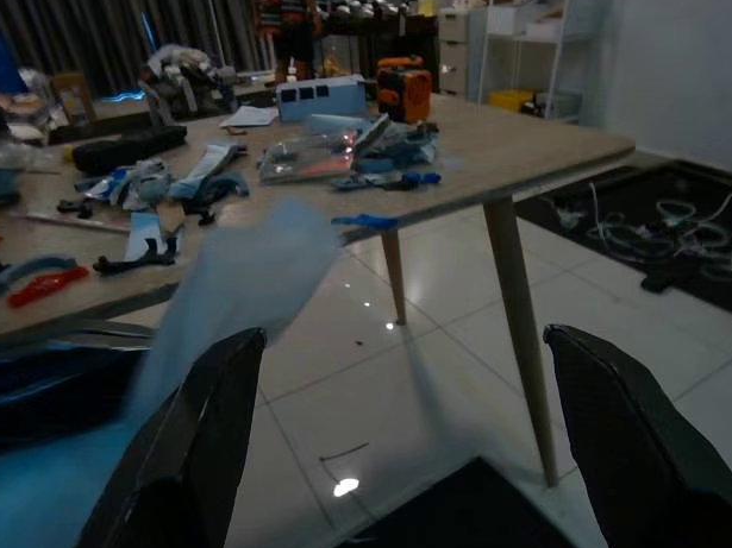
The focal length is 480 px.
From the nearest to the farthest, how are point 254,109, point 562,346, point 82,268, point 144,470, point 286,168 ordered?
point 144,470 → point 562,346 → point 82,268 → point 286,168 → point 254,109

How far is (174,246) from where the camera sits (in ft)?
1.636

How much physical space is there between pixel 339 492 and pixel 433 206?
68.1cm

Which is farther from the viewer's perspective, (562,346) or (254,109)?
(254,109)

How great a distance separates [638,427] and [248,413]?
0.069m

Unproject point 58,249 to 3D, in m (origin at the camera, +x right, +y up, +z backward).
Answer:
(-0.331, 0.027, -0.522)

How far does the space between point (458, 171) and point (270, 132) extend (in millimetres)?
399

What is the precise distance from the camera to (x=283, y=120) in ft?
3.030

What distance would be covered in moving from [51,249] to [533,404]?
0.764m

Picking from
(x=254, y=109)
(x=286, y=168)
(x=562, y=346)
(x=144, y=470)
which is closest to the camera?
(x=144, y=470)

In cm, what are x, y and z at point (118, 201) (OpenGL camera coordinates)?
(-31.8, 9.3, -62.2)

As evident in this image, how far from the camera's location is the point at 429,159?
0.667 m

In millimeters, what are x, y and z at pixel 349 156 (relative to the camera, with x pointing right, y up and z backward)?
(-23, 164, -672)

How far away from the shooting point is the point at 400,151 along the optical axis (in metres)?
0.672

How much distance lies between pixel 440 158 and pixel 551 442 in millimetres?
569

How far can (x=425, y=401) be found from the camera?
115.8 centimetres

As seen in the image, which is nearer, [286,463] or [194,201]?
[194,201]

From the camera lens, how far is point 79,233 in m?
0.559

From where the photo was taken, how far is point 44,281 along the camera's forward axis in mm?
453

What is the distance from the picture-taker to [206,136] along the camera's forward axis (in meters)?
0.885

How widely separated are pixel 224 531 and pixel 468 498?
0.961m

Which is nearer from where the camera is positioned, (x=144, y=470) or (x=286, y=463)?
(x=144, y=470)

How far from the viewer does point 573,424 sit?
3.79 inches
